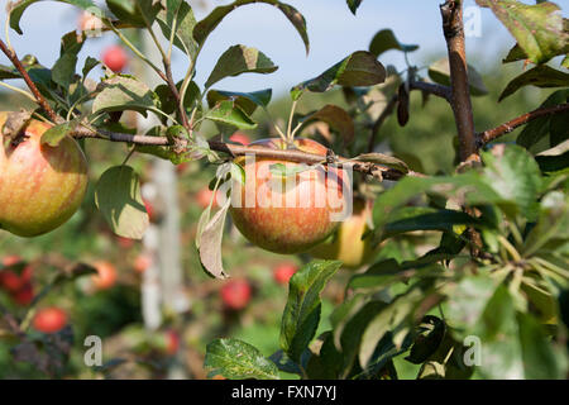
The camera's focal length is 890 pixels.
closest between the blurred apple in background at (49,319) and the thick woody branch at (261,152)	The thick woody branch.
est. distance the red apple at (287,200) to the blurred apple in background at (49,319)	1240 mm.
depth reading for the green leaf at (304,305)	531 mm.
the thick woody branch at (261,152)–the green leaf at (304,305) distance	115 mm.
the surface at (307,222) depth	635 mm.
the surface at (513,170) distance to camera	452 mm.
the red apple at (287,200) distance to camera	630 mm.
